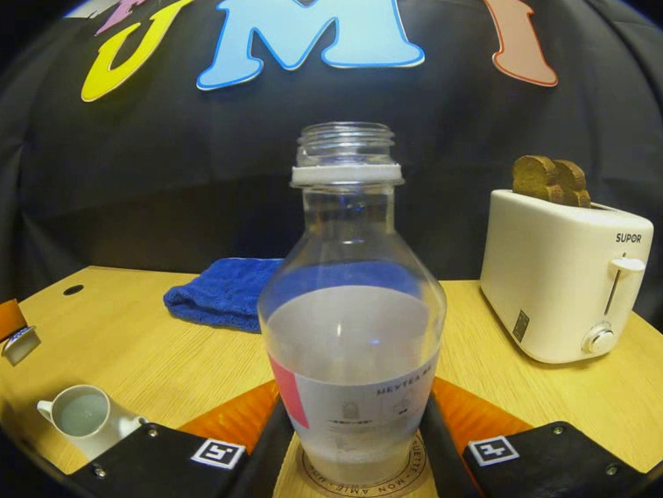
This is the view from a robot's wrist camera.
<question>Which one is closer to the lens, the white toaster seen at (561, 278) or the spot at pixel (204, 358), in this image?</question>
<answer>white toaster seen at (561, 278)</answer>
<question>What's the depth of the spot at pixel (320, 207) in this frame in cm?</question>
<answer>7.7</answer>
<question>What's the camera depth reading for the blue towel seen at (221, 291) in cm?</question>
<answer>30.7</answer>
<question>Of the spot at pixel (347, 81) and the spot at pixel (457, 351), which lies nearer to the camera?</question>
<answer>spot at pixel (457, 351)</answer>
<question>I want to know how far the spot at pixel (532, 414) is from the camera. Give it in cm.</question>
<answer>12.5</answer>
<question>I need to know which of the spot at pixel (311, 318) and the spot at pixel (525, 330) is farther from the camera.</question>
<answer>spot at pixel (525, 330)</answer>
<question>What is the distance between the blue towel seen at (221, 291) and the white toaster seen at (561, 278), measured point to point in cm?</question>
<answer>33.9</answer>
